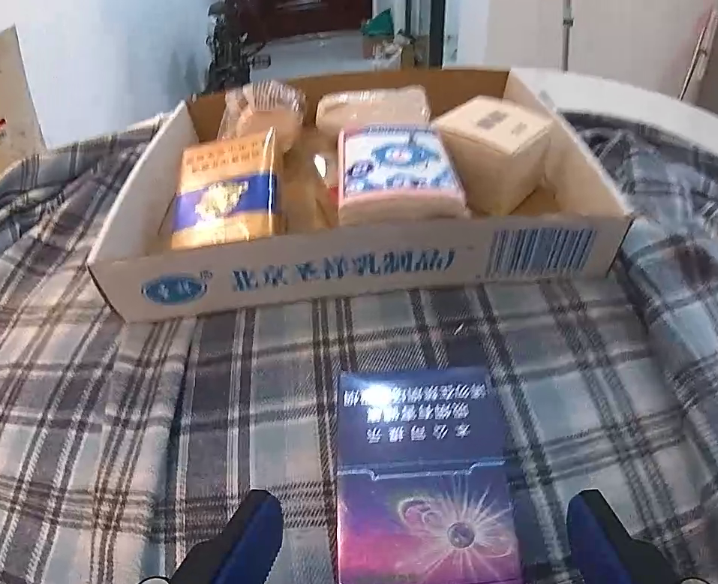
**Question:** Tell me the distance from the viewpoint to point (x=266, y=174).
1: 67.6 in 2: 8.5 in 3: 16.9 in 4: 33.8 in
**Answer:** 2

**Question:** At what distance from the camera does point (x=228, y=121) appear?
1: 71.9 in 2: 19.6 in 3: 37.6 in 4: 10.3 in
**Answer:** 4

**Question:** How far does point (x=506, y=314) lie from the point of view of this shot?
1: 7.5 in 2: 4.1 in
**Answer:** 1

**Question:** Distance, point (x=228, y=121) to point (x=506, y=314)?
1: 4.0 in 2: 15.1 in 3: 7.7 in
**Answer:** 3

**Question:** Find the depth of point (x=503, y=558).
1: 6.7 in 2: 4.0 in
**Answer:** 2

**Question:** Which is closer to where the photo was taken from, point (x=634, y=40) or point (x=647, y=106)?
1: point (x=634, y=40) 2: point (x=647, y=106)
**Answer:** 2

